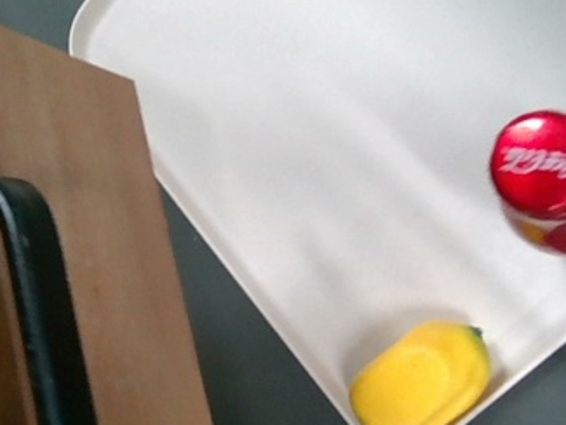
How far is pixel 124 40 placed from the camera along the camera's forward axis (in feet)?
1.605

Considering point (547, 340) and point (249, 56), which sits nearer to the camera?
point (547, 340)

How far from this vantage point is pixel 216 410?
44.4 cm

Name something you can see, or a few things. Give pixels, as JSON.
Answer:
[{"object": "black wire handle", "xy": [60, 411]}]

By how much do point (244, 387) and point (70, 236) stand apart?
0.825 ft

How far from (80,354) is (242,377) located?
0.296 metres

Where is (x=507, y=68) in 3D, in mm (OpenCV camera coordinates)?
(123, -78, 368)

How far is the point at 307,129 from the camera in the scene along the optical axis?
421 mm

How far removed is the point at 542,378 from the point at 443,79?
0.175 meters

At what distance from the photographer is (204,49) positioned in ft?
1.502

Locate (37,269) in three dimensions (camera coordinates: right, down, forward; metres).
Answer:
(-0.055, 0.013, 0.152)

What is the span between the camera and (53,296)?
0.497 feet

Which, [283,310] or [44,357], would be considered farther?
[283,310]

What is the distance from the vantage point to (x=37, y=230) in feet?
0.513

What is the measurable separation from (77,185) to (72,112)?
29 mm

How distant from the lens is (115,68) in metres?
0.492

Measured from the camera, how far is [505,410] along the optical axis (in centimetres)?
36.1

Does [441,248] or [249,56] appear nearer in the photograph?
[441,248]
